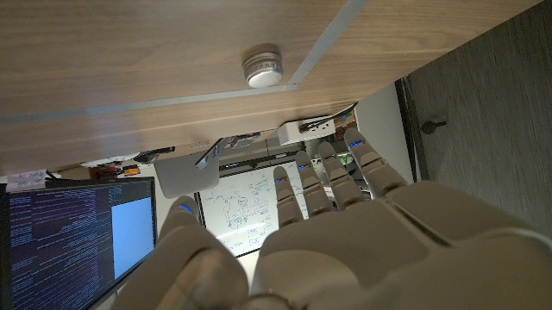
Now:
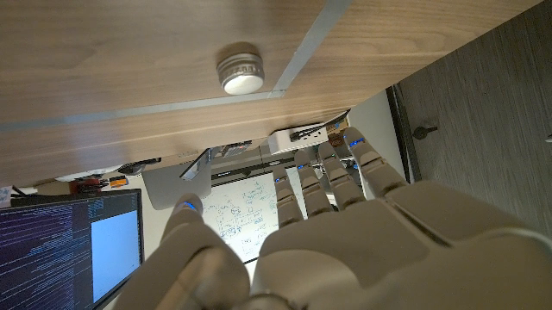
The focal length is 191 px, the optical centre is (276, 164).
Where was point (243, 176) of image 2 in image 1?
[250, 167]
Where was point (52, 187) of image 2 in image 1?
[75, 172]
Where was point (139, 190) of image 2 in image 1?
[152, 178]
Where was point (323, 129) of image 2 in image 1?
[331, 121]
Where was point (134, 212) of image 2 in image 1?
[148, 198]
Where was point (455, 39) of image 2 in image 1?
[457, 37]
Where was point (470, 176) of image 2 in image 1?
[478, 171]
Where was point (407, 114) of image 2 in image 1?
[416, 109]
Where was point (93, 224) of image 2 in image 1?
[113, 208]
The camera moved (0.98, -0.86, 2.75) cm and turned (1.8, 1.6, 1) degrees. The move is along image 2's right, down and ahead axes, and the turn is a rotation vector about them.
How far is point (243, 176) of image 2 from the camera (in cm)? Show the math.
Same point in image 1: (250, 167)
Lens distortion: small
Corrected for the turn = (250, 167) rotated by (-1.8, -1.6, -1) degrees = (245, 174)
Parallax in x = 245 - 243 = 2 px, too small to triangulate
Depth: about 197.0 cm
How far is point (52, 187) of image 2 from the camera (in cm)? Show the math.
Same point in image 1: (75, 172)
Lens distortion: small
Corrected for the turn = (75, 172) rotated by (-1.8, -1.6, -1) degrees = (63, 182)
Parallax in x = 63 - 52 = 11 px
Pixels from centre = 63 - 276 = -213 px
Depth = (focal length * move right - pixels from centre * move ahead) / parallax = (191 * 0.98 - (-213) * 2.75) / 11 = (187.18 - (-585.75)) / 11 = 772.93 / 11 = 70.3 cm
